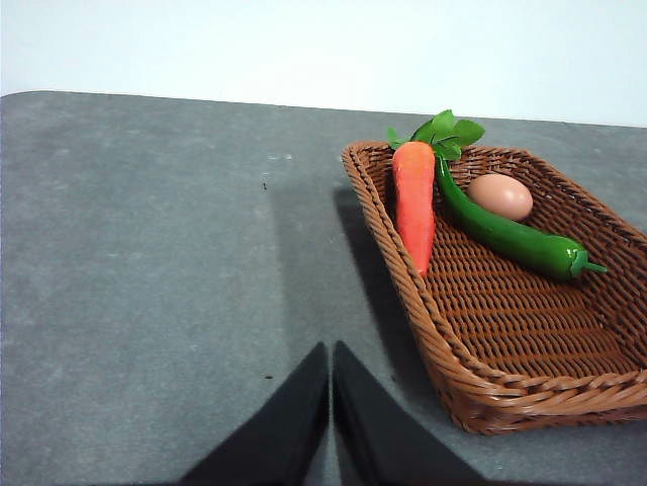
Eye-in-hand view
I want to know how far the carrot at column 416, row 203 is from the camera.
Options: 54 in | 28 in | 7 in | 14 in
14 in
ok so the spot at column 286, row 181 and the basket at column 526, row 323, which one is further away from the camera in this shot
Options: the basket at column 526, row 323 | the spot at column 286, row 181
the spot at column 286, row 181
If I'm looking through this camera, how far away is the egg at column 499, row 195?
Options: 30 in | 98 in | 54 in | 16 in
16 in
